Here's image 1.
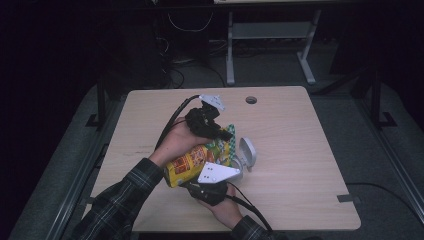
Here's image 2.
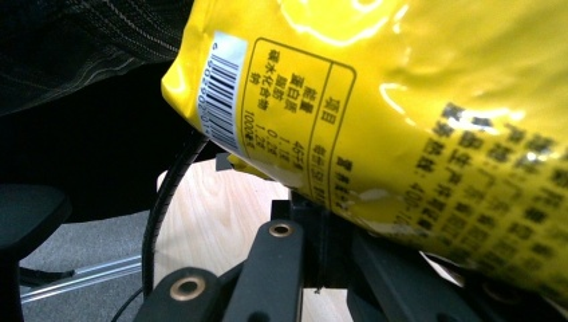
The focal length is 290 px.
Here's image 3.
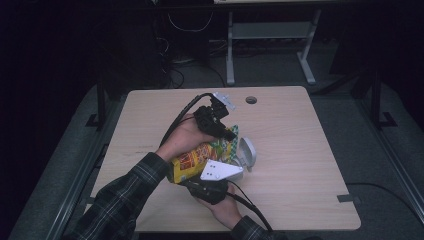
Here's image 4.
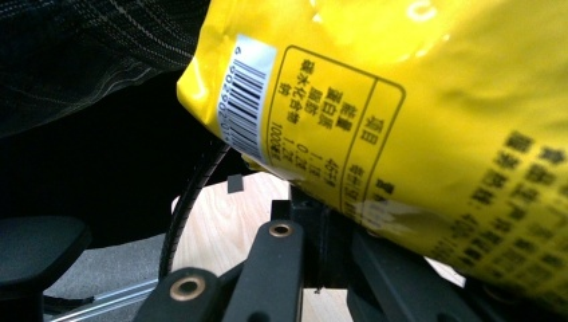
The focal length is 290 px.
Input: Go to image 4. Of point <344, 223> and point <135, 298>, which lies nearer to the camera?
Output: point <344, 223>
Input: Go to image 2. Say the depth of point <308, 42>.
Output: approximately 0.071 metres
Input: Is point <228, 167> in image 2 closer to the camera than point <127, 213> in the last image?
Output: yep
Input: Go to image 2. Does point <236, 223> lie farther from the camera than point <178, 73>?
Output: yep
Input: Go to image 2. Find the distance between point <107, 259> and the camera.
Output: approximately 1.112 metres
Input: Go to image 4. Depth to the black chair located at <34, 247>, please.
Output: approximately 0.260 metres
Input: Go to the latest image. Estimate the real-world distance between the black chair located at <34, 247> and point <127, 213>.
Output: approximately 0.812 metres
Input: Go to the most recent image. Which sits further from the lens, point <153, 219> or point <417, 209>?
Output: point <153, 219>
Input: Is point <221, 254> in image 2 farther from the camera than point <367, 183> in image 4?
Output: yep
